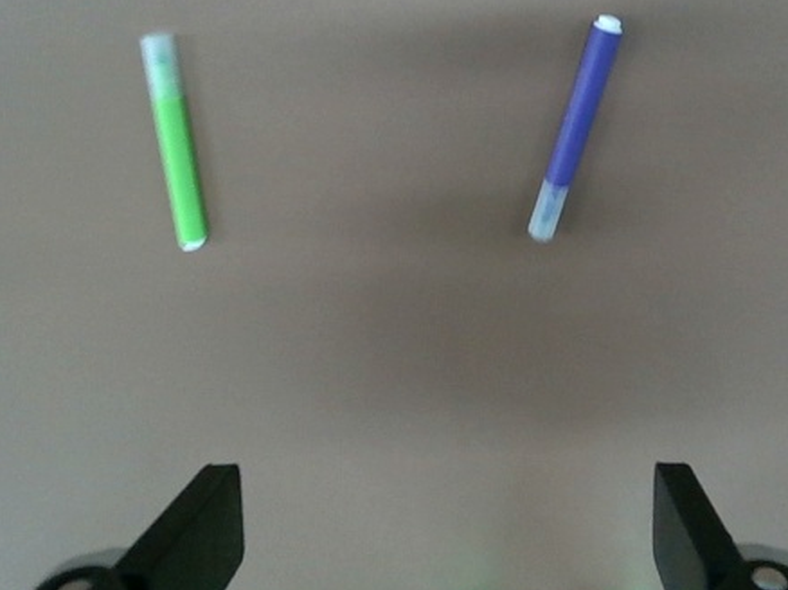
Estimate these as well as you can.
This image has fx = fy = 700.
the green pen at (173, 141) approach depth from the fingertips ... 0.25 meters
gripper lateral delta to the green pen at (173, 141) ... 0.18 meters to the left
Up or down in image to aim the jaws at the green pen at (173, 141) ... up
